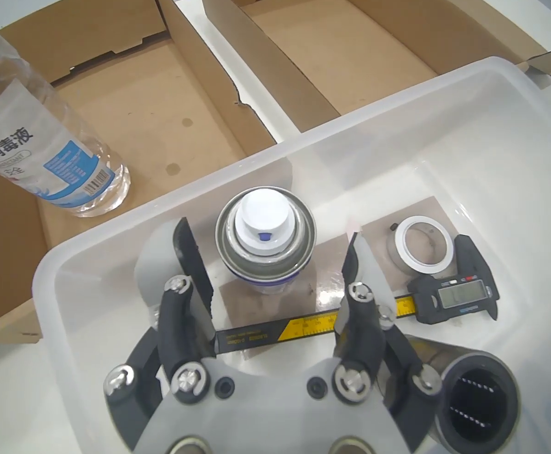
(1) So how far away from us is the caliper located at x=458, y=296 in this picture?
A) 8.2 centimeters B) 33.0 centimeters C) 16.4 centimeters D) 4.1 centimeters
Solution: C
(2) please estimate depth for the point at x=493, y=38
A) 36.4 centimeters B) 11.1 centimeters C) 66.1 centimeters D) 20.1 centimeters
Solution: D
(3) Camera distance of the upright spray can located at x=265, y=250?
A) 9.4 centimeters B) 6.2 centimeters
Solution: A
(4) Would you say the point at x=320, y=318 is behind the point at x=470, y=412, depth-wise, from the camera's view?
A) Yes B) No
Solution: A
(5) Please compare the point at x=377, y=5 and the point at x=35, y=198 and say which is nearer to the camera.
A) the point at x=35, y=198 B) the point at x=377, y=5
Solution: A
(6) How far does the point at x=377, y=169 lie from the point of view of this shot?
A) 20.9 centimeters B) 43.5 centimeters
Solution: A
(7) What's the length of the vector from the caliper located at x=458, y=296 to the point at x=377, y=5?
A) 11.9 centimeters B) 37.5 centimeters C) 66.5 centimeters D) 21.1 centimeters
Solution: B
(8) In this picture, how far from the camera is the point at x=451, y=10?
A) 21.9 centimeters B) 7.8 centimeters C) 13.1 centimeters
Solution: A
